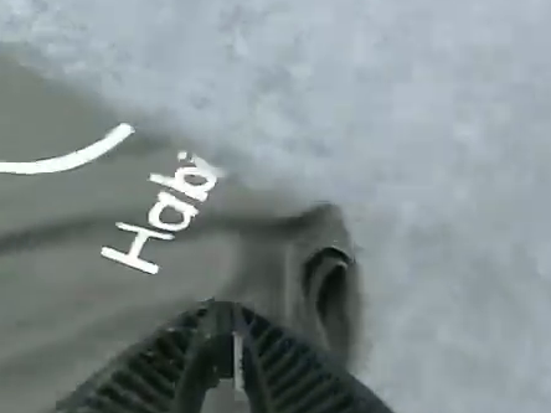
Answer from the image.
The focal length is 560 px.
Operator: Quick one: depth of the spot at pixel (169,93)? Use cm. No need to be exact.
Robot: 20
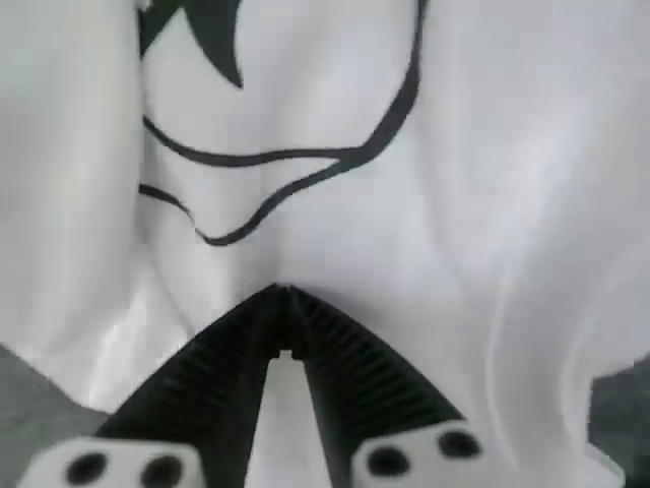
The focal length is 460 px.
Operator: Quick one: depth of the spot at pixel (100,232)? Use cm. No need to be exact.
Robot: 11
